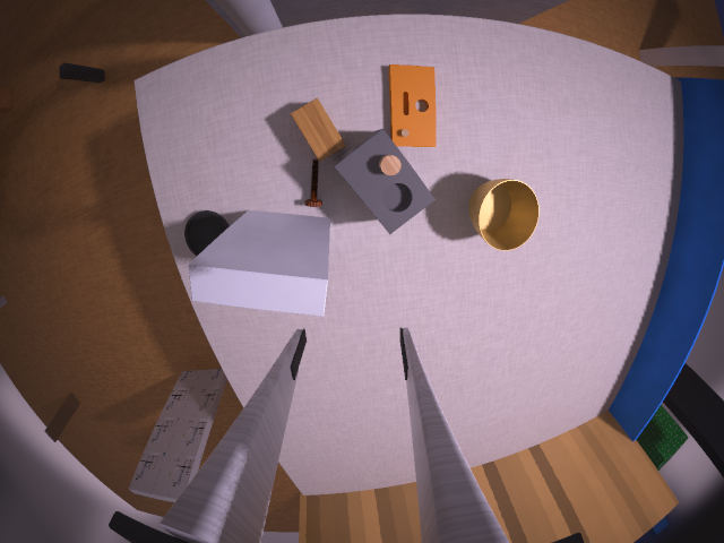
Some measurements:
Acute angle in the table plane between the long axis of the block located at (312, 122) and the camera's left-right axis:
61°
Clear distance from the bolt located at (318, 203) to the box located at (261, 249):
2 centimeters
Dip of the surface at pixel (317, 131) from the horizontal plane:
0°
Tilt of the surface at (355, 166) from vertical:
90°
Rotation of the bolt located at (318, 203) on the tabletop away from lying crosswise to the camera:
85°
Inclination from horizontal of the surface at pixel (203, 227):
0°
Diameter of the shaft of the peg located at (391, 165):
2 centimeters
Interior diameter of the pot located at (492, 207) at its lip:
10 centimeters
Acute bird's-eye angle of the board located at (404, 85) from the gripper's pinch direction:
90°
